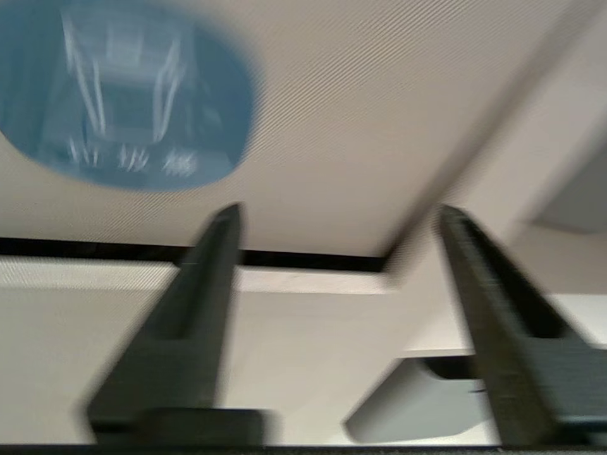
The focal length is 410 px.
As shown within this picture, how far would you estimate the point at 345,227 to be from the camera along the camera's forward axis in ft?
0.80

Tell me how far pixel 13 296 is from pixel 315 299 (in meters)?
0.17

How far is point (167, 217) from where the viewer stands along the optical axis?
214 millimetres

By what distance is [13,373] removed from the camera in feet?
0.88

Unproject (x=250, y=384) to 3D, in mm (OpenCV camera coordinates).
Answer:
(-46, 134, 350)

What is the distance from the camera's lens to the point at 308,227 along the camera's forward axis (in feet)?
0.79

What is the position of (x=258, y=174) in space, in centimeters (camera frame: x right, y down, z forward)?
(-2.2, -2.6, 20.3)

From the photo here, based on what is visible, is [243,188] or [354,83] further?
[243,188]

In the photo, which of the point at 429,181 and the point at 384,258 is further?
the point at 384,258

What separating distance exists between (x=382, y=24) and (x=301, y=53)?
3.2 centimetres

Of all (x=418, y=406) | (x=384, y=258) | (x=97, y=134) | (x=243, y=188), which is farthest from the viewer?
(x=418, y=406)

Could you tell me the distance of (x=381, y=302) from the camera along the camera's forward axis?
0.29 m

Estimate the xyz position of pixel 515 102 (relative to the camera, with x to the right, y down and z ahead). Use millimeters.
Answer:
(99, -58, 190)

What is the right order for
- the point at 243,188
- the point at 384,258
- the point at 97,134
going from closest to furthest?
the point at 97,134 < the point at 243,188 < the point at 384,258

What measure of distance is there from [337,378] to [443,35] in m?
0.31

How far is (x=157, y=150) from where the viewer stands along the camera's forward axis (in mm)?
180

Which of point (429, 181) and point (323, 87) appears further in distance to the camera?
point (429, 181)

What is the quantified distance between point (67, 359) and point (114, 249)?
0.324 ft

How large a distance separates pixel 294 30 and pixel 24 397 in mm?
312

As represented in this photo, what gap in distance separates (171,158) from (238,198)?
1.62 inches

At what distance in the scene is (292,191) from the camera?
0.22m

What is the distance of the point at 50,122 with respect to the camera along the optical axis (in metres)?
0.16

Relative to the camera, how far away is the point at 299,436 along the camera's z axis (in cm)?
47.7
